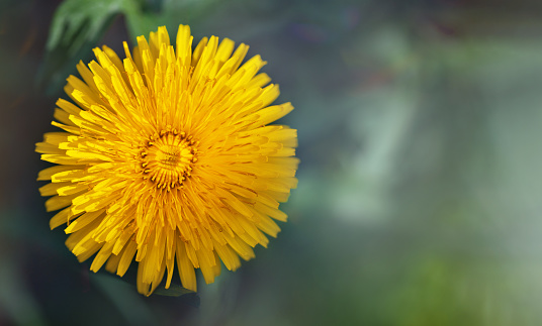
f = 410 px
Input: Checking: how far is the dandelion disc florets from my camera right now? I need it in cm.
Output: approx. 6.2 cm
Input: Can I get the width of the dandelion disc florets? I need it in cm.
Output: approx. 4.0 cm
